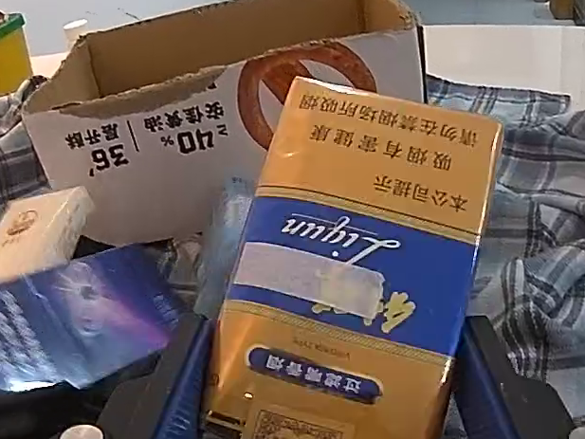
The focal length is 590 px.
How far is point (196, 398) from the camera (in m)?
0.099
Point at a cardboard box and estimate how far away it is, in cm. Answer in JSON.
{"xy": [153, 112], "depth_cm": 28.2}
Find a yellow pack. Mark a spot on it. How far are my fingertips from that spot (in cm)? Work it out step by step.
Where the fingertips would meet: at (332, 339), depth ≈ 12.9 cm
Yellow pack: at (342, 313), depth ≈ 10.8 cm
Forward = object depth - fingertip depth = 10.8 - 12.9 = -2.1 cm
Right of the fingertips ≈ 0.2 cm
Down from the fingertips ≈ -1.1 cm
Straight-line distance = √(forward² + right² + down²) = √((-2.1)² + 0.2² + (-1.1)²) = 2.4 cm
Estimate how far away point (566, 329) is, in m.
0.210
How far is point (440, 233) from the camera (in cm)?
11.6
